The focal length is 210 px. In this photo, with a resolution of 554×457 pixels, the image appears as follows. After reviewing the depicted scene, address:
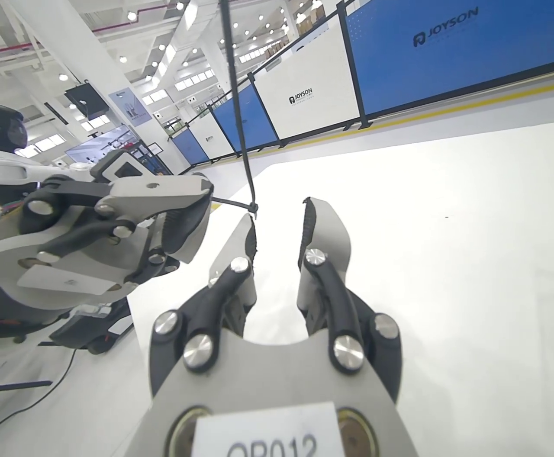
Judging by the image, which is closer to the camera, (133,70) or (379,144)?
(379,144)

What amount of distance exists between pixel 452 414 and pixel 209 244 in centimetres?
43.8

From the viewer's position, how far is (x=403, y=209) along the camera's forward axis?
0.941ft

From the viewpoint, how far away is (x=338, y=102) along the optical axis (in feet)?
7.39

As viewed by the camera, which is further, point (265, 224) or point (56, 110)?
point (56, 110)

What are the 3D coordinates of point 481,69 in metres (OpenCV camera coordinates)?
(1.514, -1.118, 1.471)

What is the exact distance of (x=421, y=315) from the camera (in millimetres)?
180

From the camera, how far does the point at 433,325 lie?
0.560 ft

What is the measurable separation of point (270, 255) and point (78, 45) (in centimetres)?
605.3

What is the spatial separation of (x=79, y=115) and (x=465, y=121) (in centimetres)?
687.3

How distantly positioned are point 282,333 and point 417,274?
0.16m

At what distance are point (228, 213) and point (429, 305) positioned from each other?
476 millimetres

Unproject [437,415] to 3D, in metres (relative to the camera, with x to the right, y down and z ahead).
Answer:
(0.106, 0.135, 0.132)

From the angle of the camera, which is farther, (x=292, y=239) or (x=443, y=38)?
(x=443, y=38)

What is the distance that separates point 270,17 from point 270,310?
23.669ft

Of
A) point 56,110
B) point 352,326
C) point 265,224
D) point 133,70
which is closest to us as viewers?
point 352,326

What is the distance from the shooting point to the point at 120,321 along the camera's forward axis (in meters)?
1.36

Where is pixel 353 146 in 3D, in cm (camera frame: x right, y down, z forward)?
(72.5, -71.7, 195.0)

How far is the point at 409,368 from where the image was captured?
0.16 metres

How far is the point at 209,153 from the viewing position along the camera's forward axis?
445.1cm

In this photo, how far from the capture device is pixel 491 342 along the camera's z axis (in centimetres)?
14.8

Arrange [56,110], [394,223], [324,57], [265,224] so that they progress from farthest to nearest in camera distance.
[56,110] → [324,57] → [265,224] → [394,223]

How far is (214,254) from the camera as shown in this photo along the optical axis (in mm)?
419
